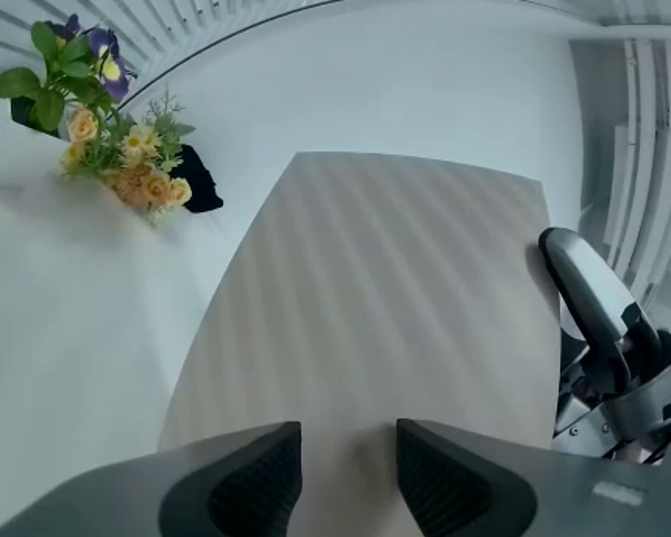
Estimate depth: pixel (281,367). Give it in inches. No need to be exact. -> 4 in
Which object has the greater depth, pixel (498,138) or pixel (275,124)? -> Pixel (498,138)
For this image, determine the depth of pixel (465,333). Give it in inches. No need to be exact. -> 4 in
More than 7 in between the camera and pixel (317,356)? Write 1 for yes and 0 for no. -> 0
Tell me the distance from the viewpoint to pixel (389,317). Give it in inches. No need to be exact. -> 5 in
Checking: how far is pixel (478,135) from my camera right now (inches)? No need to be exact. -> 30 in
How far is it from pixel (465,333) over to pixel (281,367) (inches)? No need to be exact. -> 4 in
